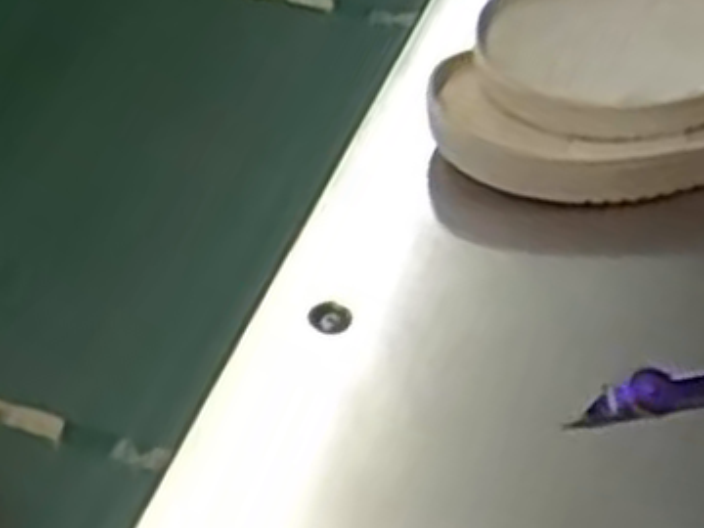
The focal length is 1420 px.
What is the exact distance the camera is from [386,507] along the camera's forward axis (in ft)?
1.763

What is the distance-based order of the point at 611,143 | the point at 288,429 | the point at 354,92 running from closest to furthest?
the point at 288,429
the point at 611,143
the point at 354,92

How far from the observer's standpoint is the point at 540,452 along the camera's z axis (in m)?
0.554

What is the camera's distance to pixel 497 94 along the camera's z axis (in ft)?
2.118

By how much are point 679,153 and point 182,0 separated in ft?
1.030

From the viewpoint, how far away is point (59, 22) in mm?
791

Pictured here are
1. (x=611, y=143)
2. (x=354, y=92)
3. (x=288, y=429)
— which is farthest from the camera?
(x=354, y=92)

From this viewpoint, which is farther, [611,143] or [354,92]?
[354,92]

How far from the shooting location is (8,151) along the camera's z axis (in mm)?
747

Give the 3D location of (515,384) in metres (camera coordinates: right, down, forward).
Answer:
(0.068, 0.050, 0.584)

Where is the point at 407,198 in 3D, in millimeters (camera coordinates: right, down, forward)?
(27, -31, 673)

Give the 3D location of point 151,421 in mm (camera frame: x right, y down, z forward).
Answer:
(-98, 77, 696)

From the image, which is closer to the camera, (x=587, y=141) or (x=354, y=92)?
(x=587, y=141)

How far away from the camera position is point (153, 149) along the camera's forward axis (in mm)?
753

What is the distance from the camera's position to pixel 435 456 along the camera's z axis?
55.4cm

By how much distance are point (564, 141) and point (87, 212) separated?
255mm

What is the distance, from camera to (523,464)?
21.74 inches

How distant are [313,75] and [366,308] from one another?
205 mm

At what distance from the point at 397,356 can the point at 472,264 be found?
2.96 inches

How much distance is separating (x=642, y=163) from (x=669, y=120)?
0.078 feet

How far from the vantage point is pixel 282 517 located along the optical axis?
21.16 inches

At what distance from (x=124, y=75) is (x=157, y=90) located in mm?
21
